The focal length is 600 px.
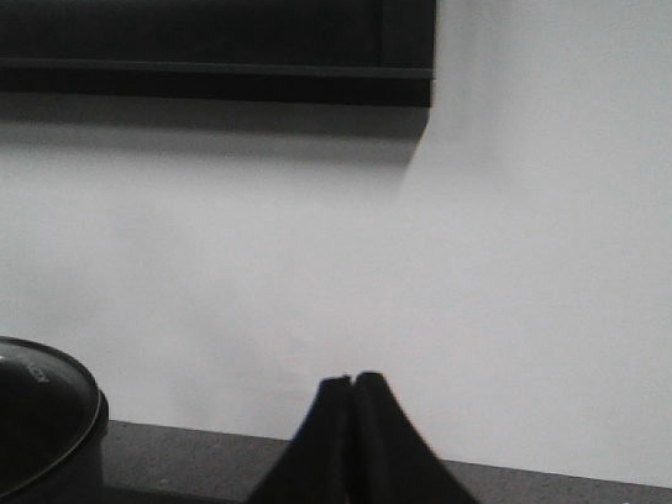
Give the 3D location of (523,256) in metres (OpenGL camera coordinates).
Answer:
(0.156, -0.004, -0.499)

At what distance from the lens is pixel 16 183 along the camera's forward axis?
1.833ft

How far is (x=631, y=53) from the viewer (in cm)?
45.1

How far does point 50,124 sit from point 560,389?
49.9 cm

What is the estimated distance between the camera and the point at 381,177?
19.83 inches

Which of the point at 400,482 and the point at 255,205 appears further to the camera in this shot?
the point at 255,205

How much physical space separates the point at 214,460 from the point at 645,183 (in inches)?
16.65

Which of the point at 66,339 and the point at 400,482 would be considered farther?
the point at 66,339

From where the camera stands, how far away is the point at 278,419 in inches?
22.53

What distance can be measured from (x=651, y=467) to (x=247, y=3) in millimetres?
505

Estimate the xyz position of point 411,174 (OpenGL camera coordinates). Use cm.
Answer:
(6.3, 6.4, -49.9)

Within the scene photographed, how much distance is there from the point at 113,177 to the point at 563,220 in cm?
38.7

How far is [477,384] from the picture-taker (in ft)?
1.739

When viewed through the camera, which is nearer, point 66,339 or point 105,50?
point 105,50

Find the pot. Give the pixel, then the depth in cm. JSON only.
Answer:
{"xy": [20, 492], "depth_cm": 25.1}

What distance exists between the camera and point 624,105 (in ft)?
1.510

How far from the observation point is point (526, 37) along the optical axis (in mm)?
460

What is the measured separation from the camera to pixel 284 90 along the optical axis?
0.448 m
